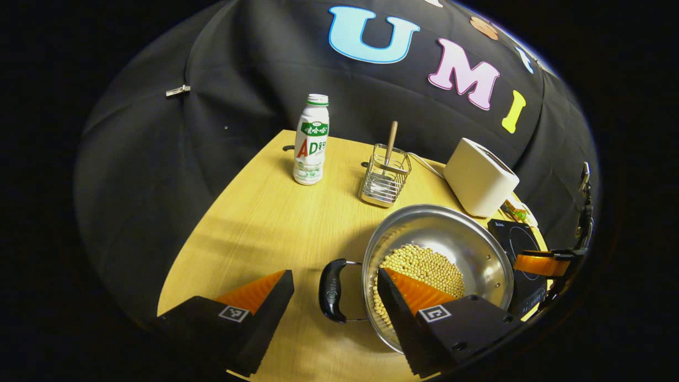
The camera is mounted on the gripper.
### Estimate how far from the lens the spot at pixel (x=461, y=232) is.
I'd say 26.0 centimeters.

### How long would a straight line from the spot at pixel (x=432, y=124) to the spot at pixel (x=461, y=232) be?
It comes to 57.0 centimeters.

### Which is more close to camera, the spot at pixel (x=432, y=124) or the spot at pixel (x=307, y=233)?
The spot at pixel (x=307, y=233) is nearer the lens.

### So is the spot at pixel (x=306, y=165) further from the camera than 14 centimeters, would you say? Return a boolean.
True

